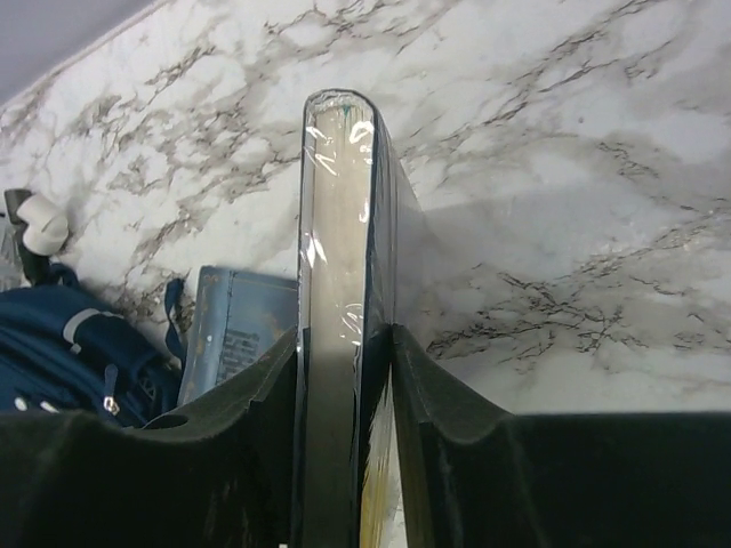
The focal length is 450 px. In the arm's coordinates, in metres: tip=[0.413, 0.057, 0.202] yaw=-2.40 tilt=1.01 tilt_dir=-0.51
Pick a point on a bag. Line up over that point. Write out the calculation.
Bag: pixel (72, 354)
Where the gripper would land: (482, 317)
Offset right in the picture ≈ -0.359 m
Offset up in the picture ≈ -0.029 m
Picture right, in the arm's axes = (cos(yaw), sin(yaw)) = (cos(-2.40), sin(-2.40)) = (-0.737, -0.675)
Picture up, in the arm's axes = (-sin(yaw), cos(yaw)) = (0.675, -0.737)
Move = offset right · picture right + offset up · picture up = -0.359 · (-0.737, -0.675) + (-0.029) · (0.675, -0.737) = (0.245, 0.264) m
Target = tip + move = (0.413, 0.057) + (0.245, 0.264) = (0.658, 0.321) m
Distance to move = √(0.245² + 0.264²) = 0.360 m
Lined up before the move (within 0.02 m)? 0.360 ≥ 0.02, so no
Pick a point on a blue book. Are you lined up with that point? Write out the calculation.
Blue book: pixel (244, 308)
Where the gripper would land: (482, 317)
Offset right in the picture ≈ -0.199 m
Offset up in the picture ≈ 0.010 m
Picture right, in the arm's axes = (cos(yaw), sin(yaw)) = (cos(-2.40), sin(-2.40)) = (-0.737, -0.675)
Picture up, in the arm's axes = (-sin(yaw), cos(yaw)) = (0.675, -0.737)
Move = offset right · picture right + offset up · picture up = -0.199 · (-0.737, -0.675) + 0.010 · (0.675, -0.737) = (0.153, 0.127) m
Target = tip + move = (0.413, 0.057) + (0.153, 0.127) = (0.566, 0.184) m
Distance to move = √(0.153² + 0.127²) = 0.199 m
Lined up (within 0.02 m)? 0.199 ≥ 0.02, so no
